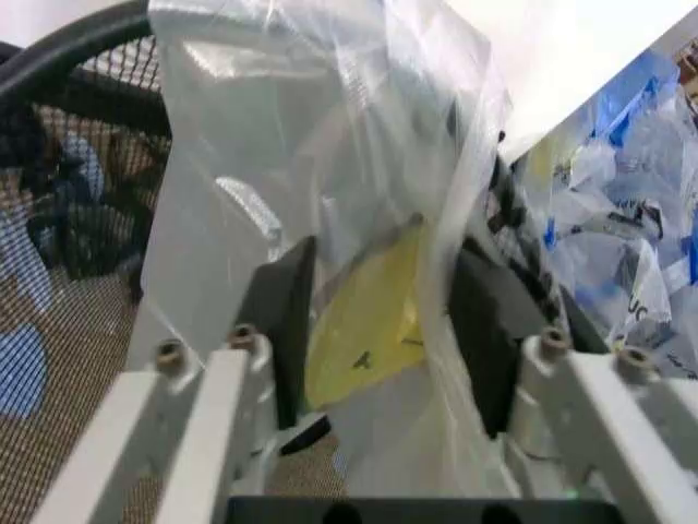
1. Does pixel (600,299) sit beyond the 20cm mark from the camera?
yes
2. Can you see whether pixel (100,187) or pixel (36,445) is farther from the camera?
pixel (100,187)
3. Which sits in front relative to the camera, pixel (628,35) or pixel (638,177)?
pixel (628,35)
